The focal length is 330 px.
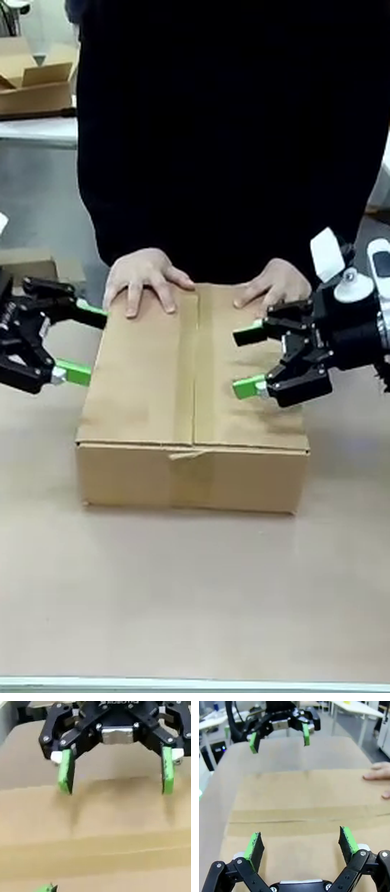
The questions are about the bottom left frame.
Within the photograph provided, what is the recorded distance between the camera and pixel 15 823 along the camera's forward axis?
12.96 inches

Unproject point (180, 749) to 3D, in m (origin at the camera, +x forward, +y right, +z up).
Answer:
(0.295, 0.077, 0.043)

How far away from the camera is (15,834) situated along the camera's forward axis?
1.038 feet

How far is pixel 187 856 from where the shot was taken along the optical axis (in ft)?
0.81

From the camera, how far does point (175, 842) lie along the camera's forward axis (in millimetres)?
263

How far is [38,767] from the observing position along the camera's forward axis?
67.1 cm

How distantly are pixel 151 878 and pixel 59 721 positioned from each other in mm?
185

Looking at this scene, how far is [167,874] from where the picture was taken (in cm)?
23.7

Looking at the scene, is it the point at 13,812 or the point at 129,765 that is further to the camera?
the point at 129,765

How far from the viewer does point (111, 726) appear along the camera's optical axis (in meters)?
0.32

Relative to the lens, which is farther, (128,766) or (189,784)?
(128,766)

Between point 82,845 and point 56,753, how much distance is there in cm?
9.1

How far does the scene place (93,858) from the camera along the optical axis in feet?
0.88

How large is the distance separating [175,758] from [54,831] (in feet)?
0.42

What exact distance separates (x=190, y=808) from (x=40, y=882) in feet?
0.49

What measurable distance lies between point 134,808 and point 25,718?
2625 mm

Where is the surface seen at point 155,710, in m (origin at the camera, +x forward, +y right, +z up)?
(0.322, 0.059, 0.087)

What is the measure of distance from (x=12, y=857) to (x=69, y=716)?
0.503 ft

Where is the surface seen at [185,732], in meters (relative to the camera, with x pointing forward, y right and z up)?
(0.298, 0.083, 0.060)

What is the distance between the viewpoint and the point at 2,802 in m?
0.37
